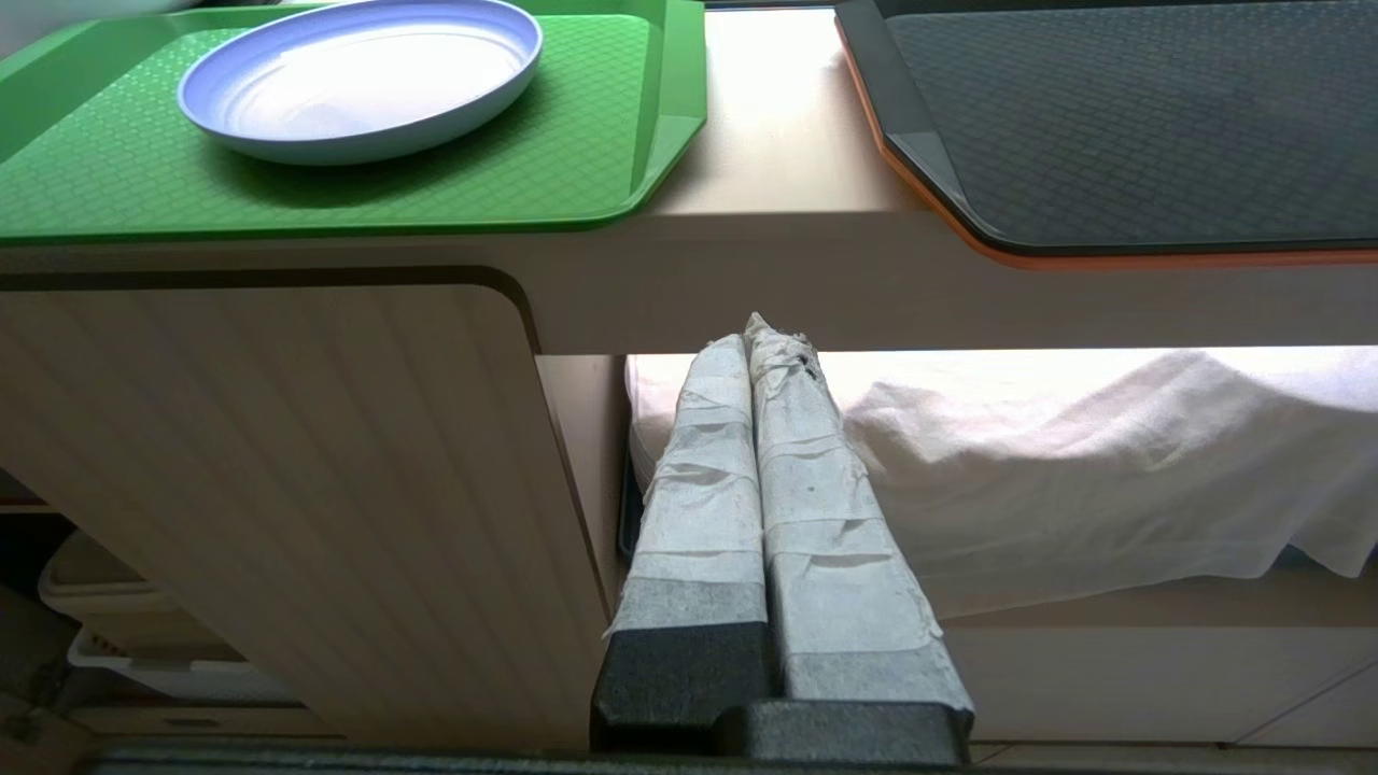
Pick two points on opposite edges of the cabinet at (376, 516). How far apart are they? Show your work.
Real size ≈ 39.5 cm
Edges: (69, 516), (580, 516)
Size in the image = 580 - 69 = 511 px
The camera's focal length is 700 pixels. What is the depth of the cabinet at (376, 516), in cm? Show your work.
Distance = focal length × real size / size in the image = 700 × 39.5 / 511 = 54.1 cm
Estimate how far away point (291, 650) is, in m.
0.721
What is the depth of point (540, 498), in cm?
49.9
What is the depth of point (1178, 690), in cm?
80.2
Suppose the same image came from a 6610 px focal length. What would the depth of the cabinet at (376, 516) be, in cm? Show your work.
Distance = focal length × real size / size in the image = 6610 × 39.5 / 511 = 510.9 cm
